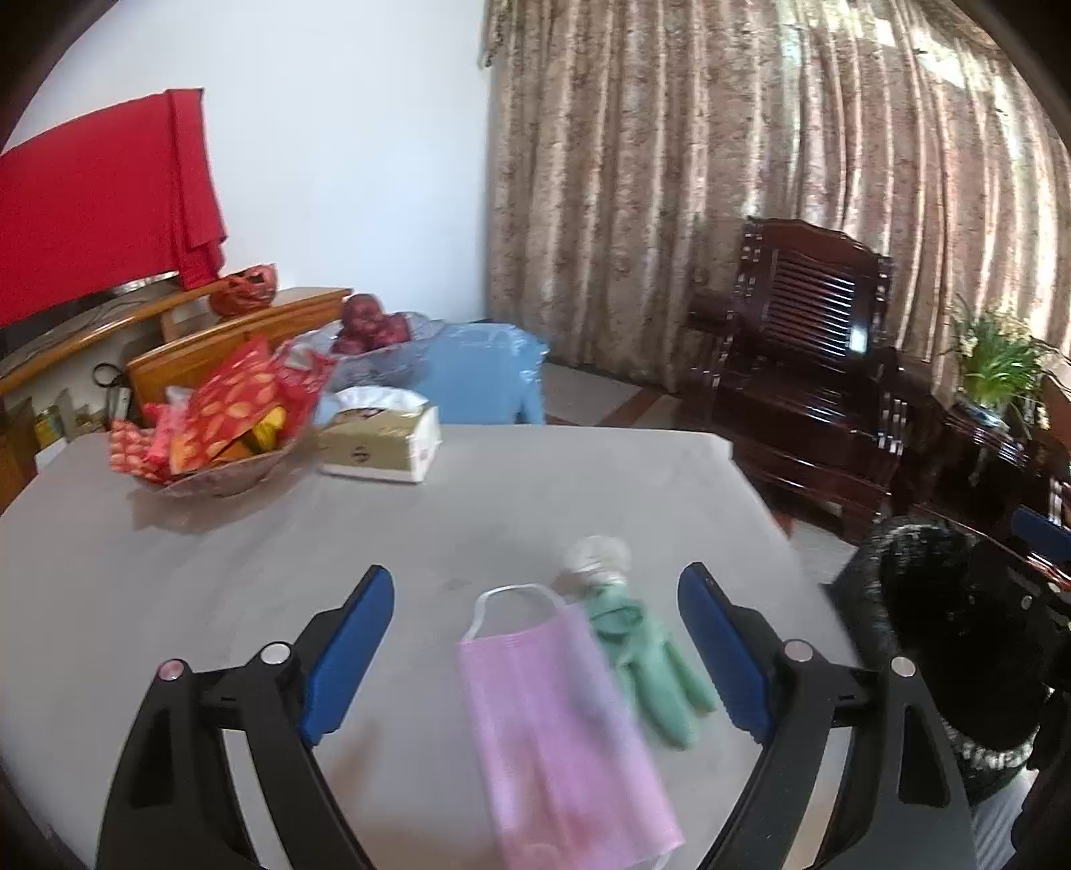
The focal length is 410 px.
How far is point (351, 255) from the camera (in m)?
1.62
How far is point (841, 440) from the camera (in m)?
0.97
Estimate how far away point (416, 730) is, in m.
0.20
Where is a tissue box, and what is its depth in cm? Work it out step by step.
Pixel: (381, 445)
Edge pixels: (377, 409), (381, 479)
Apparent span = √((381 - 377)² + (479 - 409)²) = 70 px
Real span ≈ 7.2 cm
Depth = focal length × real span / apparent span = 410 × 7.2 / 70 = 42.2 cm
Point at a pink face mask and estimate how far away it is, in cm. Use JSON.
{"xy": [578, 798], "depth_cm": 16.2}
